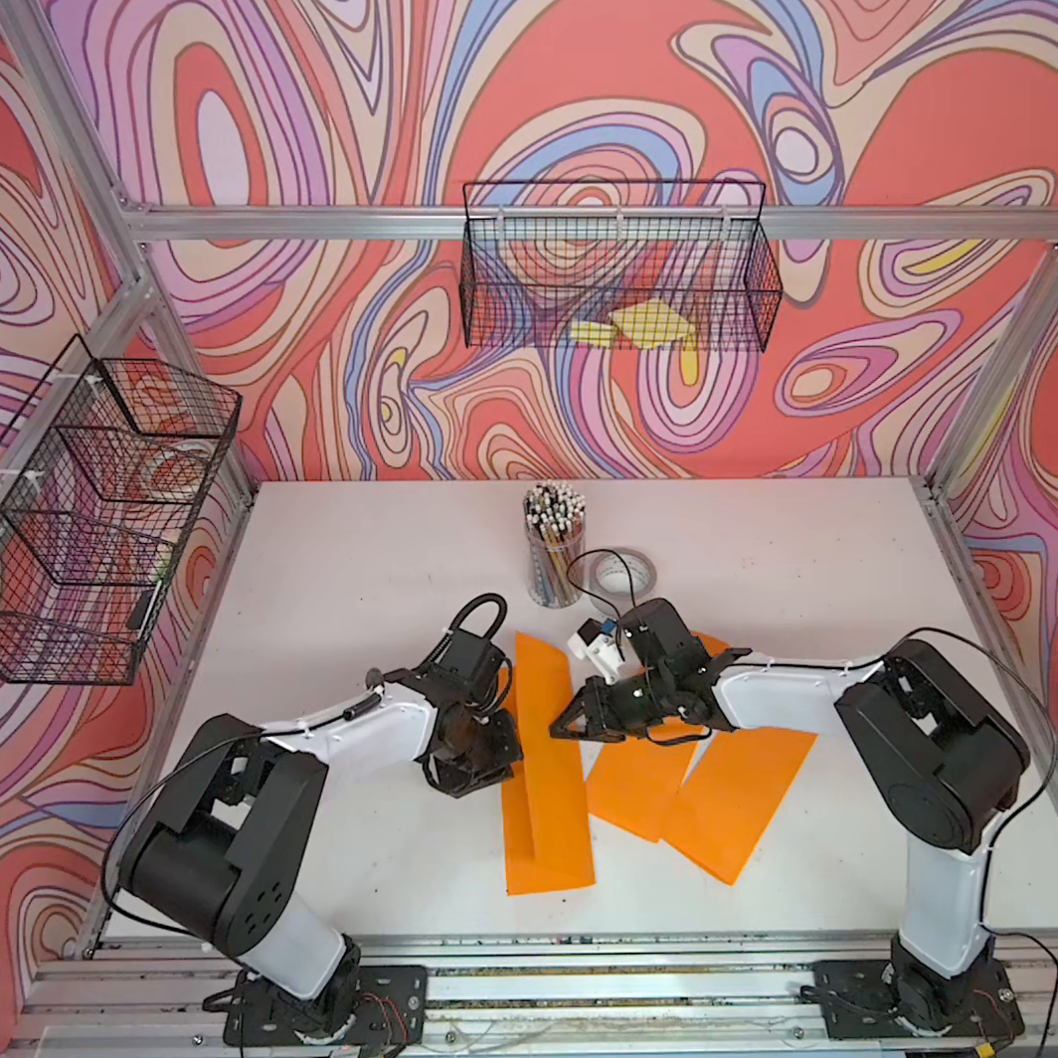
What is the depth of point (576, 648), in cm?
90.2
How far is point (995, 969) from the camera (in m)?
0.767
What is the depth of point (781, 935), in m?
0.821
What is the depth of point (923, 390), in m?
1.141
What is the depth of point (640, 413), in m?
1.172
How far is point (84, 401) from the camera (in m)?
0.809
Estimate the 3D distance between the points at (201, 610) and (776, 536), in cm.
91.0
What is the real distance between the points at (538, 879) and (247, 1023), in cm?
32.3
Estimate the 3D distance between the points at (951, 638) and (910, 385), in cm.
71.8
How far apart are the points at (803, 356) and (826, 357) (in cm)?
3.4
